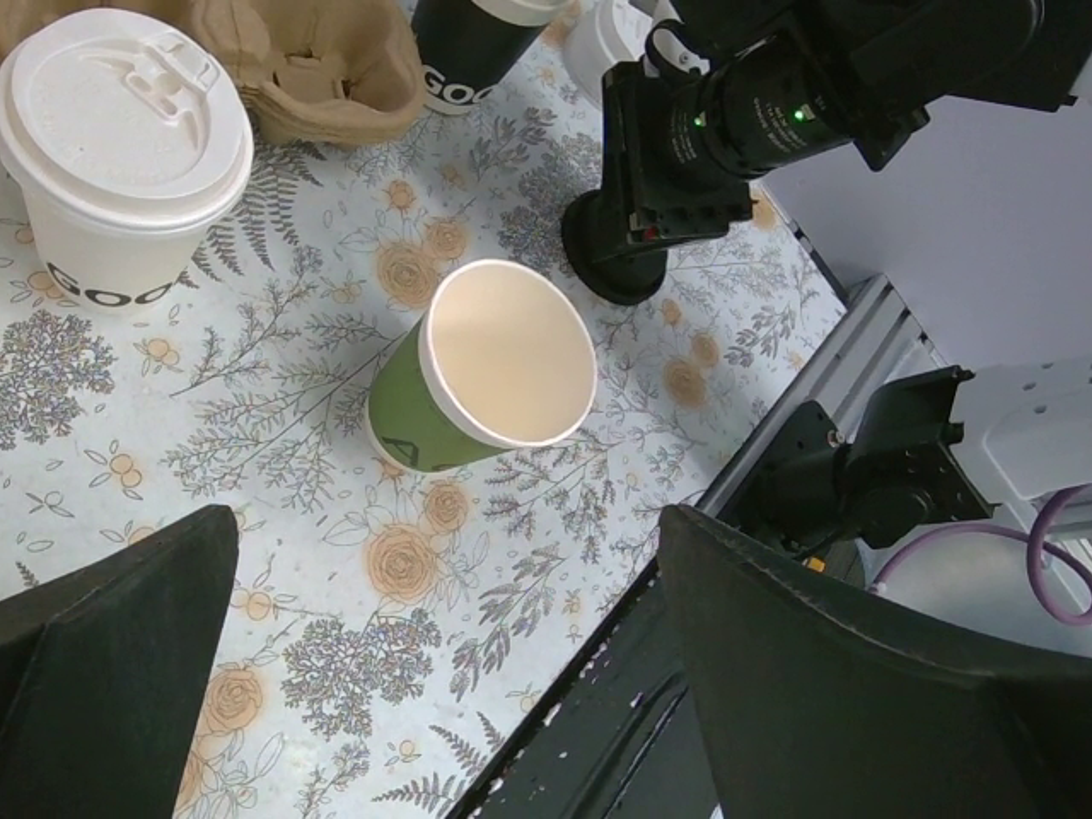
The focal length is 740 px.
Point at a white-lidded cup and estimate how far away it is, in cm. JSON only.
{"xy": [118, 115], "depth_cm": 26.4}
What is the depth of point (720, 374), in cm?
55.5
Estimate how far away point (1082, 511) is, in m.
0.66
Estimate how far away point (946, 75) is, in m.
0.27
